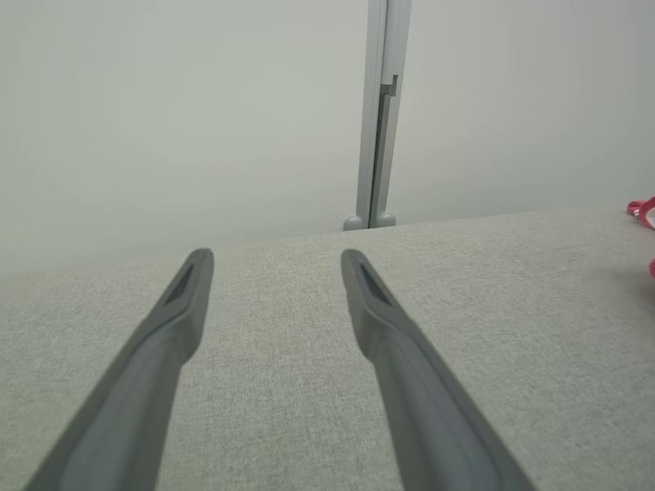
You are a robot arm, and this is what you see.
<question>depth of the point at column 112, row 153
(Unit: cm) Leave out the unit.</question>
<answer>52.2</answer>
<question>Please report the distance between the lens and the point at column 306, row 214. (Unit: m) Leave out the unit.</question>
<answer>0.670</answer>
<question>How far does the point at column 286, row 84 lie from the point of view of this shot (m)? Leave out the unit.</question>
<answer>0.541</answer>
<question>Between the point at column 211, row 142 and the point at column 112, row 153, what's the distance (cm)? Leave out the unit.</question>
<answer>16.9</answer>
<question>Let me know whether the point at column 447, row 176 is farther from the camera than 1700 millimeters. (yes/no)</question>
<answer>no</answer>
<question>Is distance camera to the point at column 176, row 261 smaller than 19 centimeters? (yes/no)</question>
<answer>no</answer>
